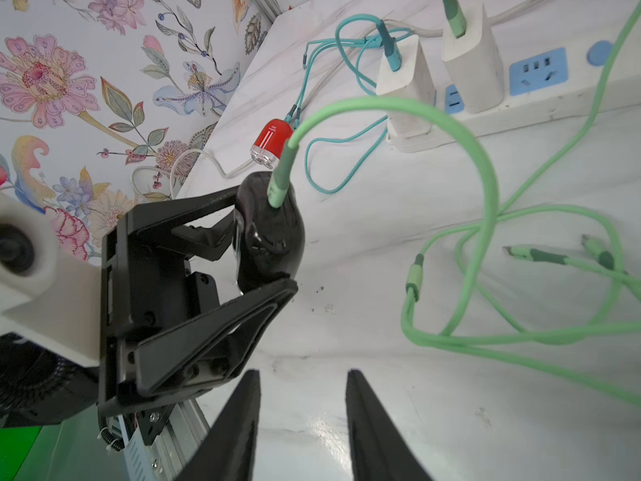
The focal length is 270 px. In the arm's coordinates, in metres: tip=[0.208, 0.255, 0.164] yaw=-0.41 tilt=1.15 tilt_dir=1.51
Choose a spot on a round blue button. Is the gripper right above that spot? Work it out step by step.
Round blue button: pixel (600, 49)
Spot straight below the gripper: (430, 408)
Gap right in the image ≈ 0.172 m
Gap up in the image ≈ 0.197 m
Image right, in the arm's axes = (cos(yaw), sin(yaw)) = (cos(-0.41), sin(-0.41)) = (0.917, -0.399)
Image up, in the arm's axes = (-sin(yaw), cos(yaw)) = (0.399, 0.917)
Move = gap right * image right + gap up * image up = 0.172 * (0.917, -0.399) + 0.197 * (0.399, 0.917) = (0.236, 0.112) m
Goal = tip + move = (0.208, 0.255) + (0.236, 0.112) = (0.444, 0.367) m
Length of the move = sqrt(0.236^2 + 0.112^2) = 0.261 m
Lined up (within 0.02 m)? 0.261 >= 0.02, so no
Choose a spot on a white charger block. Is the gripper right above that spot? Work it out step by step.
White charger block: pixel (410, 82)
Spot straight below the gripper: (430, 408)
Gap right in the image ≈ 0.058 m, ignoring height (the point only appears left of the landing spot because of the viewpoint)
Gap up in the image ≈ 0.200 m
Image right, in the arm's axes = (cos(yaw), sin(yaw)) = (cos(-0.41), sin(-0.41)) = (0.917, -0.399)
Image up, in the arm's axes = (-sin(yaw), cos(yaw)) = (0.399, 0.917)
Move = gap right * image right + gap up * image up = 0.058 * (0.917, -0.399) + 0.200 * (0.399, 0.917) = (0.133, 0.160) m
Goal = tip + move = (0.208, 0.255) + (0.133, 0.160) = (0.341, 0.415) m
Length of the move = sqrt(0.133^2 + 0.160^2) = 0.208 m
Lined up (within 0.02 m)? 0.208 >= 0.02, so no
